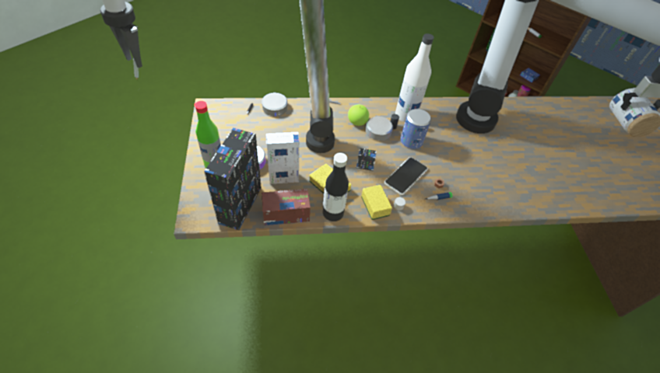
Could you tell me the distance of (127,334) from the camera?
1.781 meters

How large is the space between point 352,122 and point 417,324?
3.428 ft

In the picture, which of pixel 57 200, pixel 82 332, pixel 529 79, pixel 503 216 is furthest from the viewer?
pixel 529 79

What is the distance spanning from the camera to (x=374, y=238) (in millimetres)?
2159

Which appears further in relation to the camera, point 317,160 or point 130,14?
point 317,160

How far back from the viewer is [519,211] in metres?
1.213

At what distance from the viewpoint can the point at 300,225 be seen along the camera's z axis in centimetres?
113.3

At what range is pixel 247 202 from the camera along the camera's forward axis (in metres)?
1.110

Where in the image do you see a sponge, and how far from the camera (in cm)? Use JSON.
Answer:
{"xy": [376, 202], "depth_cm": 114.9}

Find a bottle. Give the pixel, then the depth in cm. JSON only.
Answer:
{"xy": [206, 133], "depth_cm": 111.1}

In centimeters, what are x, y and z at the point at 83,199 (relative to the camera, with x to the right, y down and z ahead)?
(-129.0, 6.7, 218.2)

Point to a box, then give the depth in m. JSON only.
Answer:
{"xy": [283, 157], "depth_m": 1.128}

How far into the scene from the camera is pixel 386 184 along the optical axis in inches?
48.56

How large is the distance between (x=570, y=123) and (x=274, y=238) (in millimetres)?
1392

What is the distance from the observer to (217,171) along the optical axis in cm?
94.6

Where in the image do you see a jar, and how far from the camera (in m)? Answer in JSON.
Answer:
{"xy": [636, 114], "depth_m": 1.156}

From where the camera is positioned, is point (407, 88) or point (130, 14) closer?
point (130, 14)

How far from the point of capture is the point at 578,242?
223.0cm

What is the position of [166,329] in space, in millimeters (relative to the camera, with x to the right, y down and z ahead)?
(-710, 619, 1806)

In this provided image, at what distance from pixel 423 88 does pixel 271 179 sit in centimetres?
55.3

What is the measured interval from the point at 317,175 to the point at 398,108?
1.308 ft
